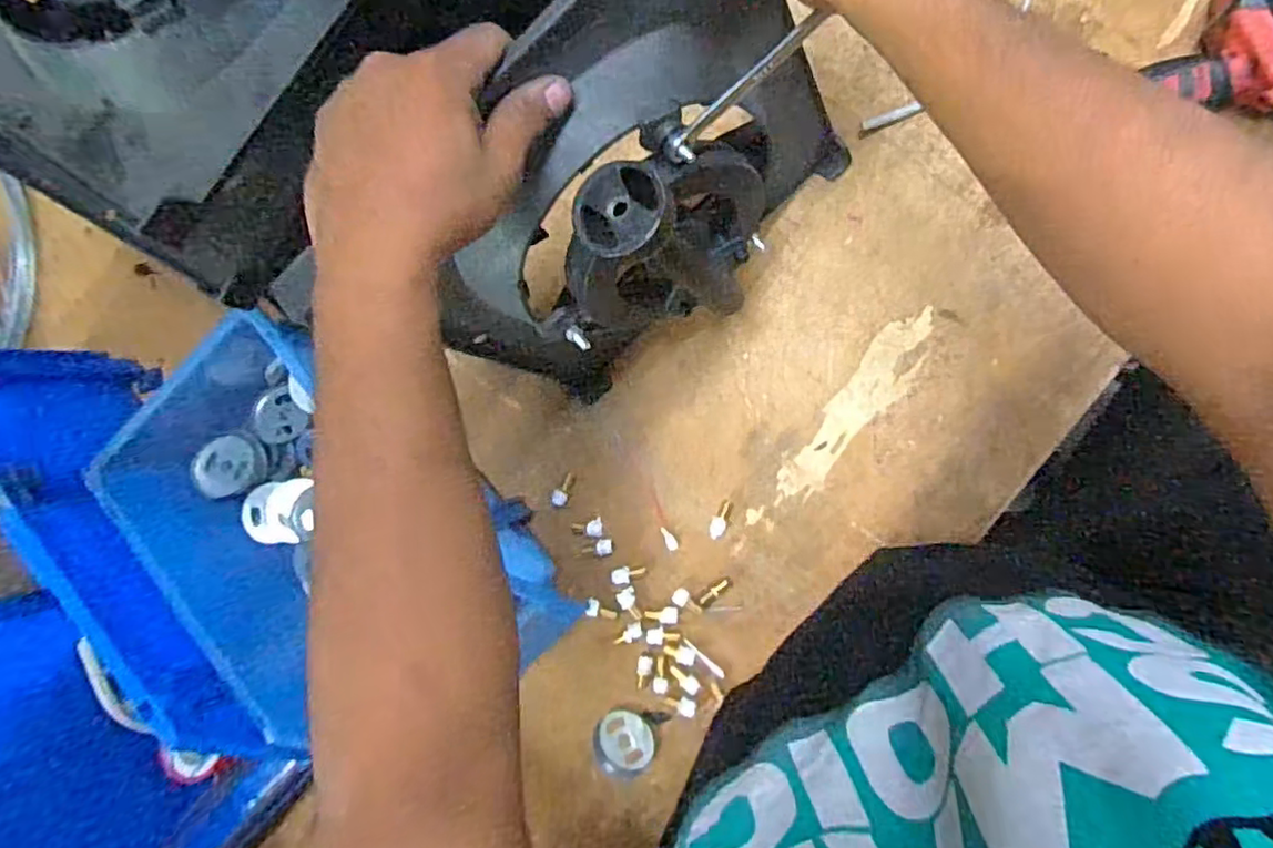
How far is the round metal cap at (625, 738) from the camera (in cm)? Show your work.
Endpoints: (625, 708), (625, 777)
True size: about 5.6 cm
Size in pixels = 777 - 708 = 69 px
Focal length: about 720 px
Depth = focal length * true size / size in pixels = 720 * 5.6 / 69 = 58.4 cm
